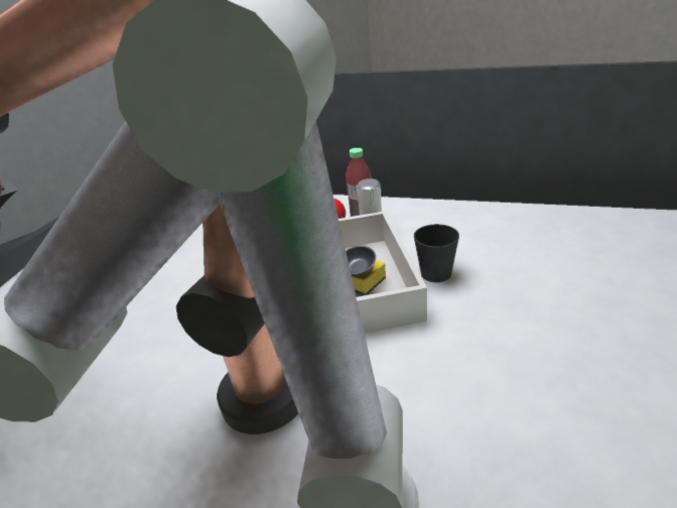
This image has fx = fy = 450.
What's the difference between how far pixel column 380, row 262 is and how far pixel column 267, row 127 is from the camera (cm)? Format: JSON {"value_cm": 67.5}
If you stretched a string from pixel column 313, row 446 straight to the cup seen at column 436, row 257, how long would it be (cm)? Format: JSON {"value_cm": 50.9}
How far is the cup seen at column 436, row 257 from where the picture was taken (cm)? Format: JSON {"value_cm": 86.1}
What's the depth to pixel column 364, row 180 (cm)? Format: JSON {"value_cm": 103.5}
What's the distance between pixel column 364, row 180 and pixel column 389, row 312 (cm)? Format: JSON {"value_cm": 36.5}
From pixel column 225, row 383, how far is pixel column 267, row 127 (cm)? Format: JSON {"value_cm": 54.8}
